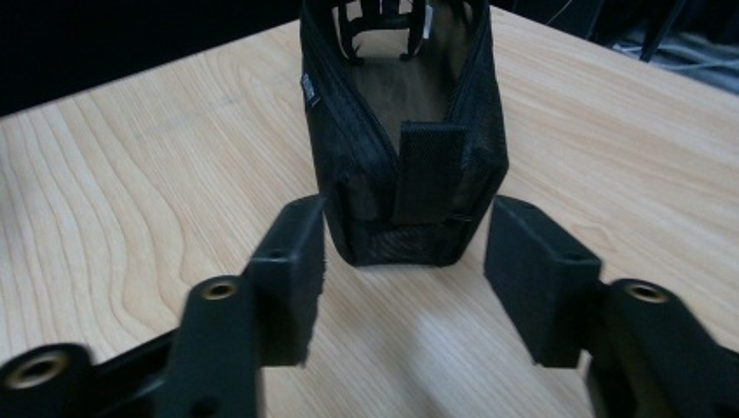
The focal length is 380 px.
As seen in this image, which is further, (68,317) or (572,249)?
(68,317)

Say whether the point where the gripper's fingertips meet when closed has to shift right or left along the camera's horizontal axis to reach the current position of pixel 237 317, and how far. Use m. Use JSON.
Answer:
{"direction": "left", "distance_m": 0.030}

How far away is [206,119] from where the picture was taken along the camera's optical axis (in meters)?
0.252

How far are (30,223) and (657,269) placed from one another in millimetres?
309

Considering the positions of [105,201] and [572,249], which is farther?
[105,201]

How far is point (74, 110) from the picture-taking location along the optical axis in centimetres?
26.1

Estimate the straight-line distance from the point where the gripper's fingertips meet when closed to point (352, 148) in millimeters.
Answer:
37

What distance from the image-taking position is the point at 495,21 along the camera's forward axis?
0.348 metres

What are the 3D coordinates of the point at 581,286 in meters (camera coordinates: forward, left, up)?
(0.071, -0.040, -0.015)

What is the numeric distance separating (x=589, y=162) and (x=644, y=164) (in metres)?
0.031

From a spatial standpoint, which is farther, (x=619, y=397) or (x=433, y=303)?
(x=433, y=303)

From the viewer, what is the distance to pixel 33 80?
0.310 meters

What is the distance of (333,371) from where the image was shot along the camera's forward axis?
144mm

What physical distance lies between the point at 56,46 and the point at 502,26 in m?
0.392

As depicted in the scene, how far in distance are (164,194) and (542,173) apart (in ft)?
0.693

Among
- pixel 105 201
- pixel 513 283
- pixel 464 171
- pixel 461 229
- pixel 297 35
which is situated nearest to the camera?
pixel 513 283

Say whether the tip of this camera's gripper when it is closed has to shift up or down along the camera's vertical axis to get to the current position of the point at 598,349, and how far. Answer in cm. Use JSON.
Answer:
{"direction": "down", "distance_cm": 1.9}

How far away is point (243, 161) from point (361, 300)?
11.5cm

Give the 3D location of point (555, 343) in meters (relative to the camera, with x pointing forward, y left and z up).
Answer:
(0.075, -0.037, -0.027)

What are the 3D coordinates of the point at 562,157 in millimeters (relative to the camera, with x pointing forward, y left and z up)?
(224, -115, 30)

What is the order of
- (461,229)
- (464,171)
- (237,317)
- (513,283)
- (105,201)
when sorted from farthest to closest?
1. (105,201)
2. (461,229)
3. (464,171)
4. (513,283)
5. (237,317)

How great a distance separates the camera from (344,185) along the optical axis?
0.135 m

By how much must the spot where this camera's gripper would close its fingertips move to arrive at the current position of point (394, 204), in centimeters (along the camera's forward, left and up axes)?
(2.2, 0.0, 0.8)

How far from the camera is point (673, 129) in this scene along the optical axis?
9.47 inches

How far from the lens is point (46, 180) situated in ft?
0.705

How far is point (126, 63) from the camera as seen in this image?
0.339 m

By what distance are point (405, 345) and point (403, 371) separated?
0.40 inches
